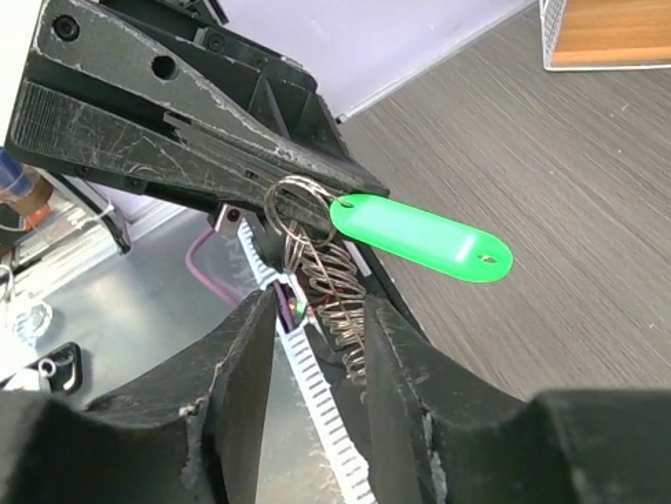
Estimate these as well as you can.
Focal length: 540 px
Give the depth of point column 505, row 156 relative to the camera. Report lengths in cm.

63.9 centimetres

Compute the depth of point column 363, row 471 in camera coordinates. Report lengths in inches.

19.6 inches

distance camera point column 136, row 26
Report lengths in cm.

17.8 centimetres

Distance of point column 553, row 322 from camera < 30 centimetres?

No

